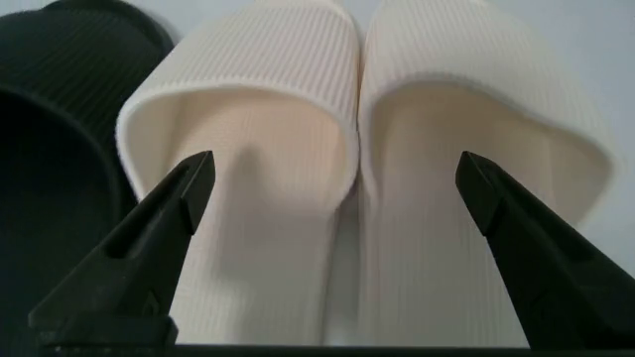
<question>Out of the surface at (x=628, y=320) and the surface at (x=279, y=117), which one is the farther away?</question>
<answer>surface at (x=279, y=117)</answer>
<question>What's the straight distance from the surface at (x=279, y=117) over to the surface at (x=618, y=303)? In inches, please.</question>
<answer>5.5</answer>
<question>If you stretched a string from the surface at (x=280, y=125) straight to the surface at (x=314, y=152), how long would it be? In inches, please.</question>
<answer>0.9</answer>
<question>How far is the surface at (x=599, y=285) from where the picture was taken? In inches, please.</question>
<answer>2.7</answer>
